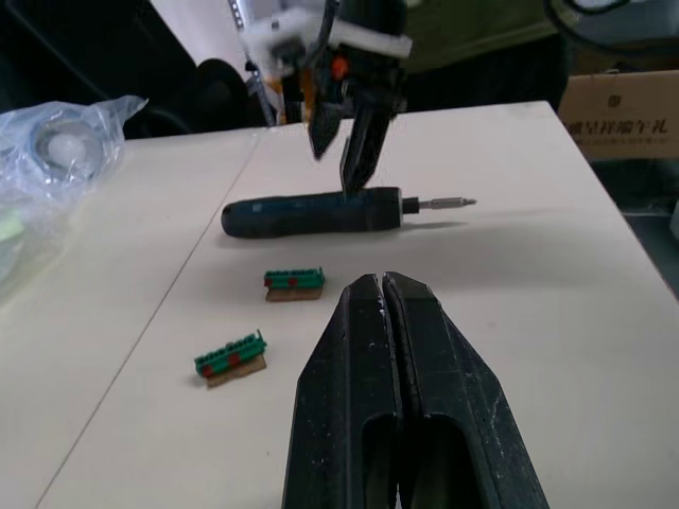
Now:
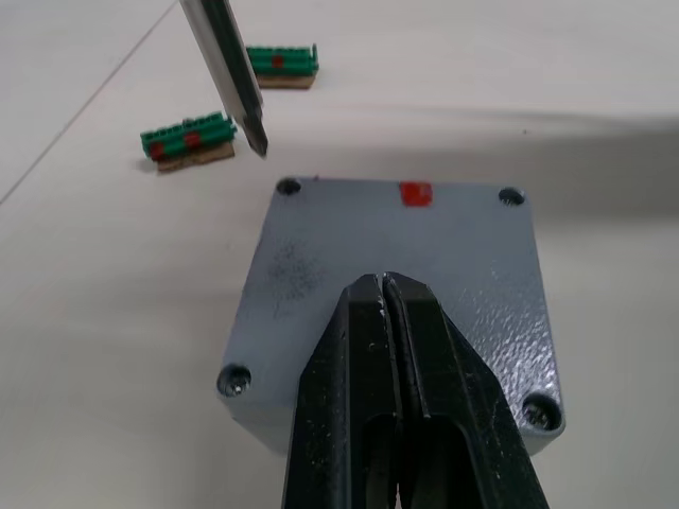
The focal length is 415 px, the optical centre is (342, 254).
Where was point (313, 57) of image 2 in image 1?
[320, 274]
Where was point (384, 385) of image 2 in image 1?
on the gripper
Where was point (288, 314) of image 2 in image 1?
out of view
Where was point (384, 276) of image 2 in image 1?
on the gripper
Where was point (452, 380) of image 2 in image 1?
on the gripper
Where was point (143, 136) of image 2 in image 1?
[196, 360]
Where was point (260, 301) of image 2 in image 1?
out of view
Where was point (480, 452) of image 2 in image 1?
on the gripper
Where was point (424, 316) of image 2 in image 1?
on the gripper
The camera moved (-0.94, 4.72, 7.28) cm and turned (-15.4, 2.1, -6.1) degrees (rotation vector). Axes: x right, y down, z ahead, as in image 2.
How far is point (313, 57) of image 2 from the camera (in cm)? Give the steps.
Same point in image 1: (320, 274)
Lens distortion: small
Without the rotation = (320, 274) rotated by (15.4, -2.1, 6.1) degrees = (308, 158)
Disparity in y = 158 - 57 = 101 px
Pixels from centre = 158 - 254 = -96 px
Depth = (focal length × move down - pixels from centre × move ahead) / disparity = (415 × 4.72 - (-96) × 7.28) / 101 = (1958.8 - (-698.88)) / 101 = 2657.68 / 101 = 26.3 cm
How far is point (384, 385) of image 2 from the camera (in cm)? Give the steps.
Same point in image 1: it moves with the camera, so can't triangulate
Depth ≈ 6.2 cm
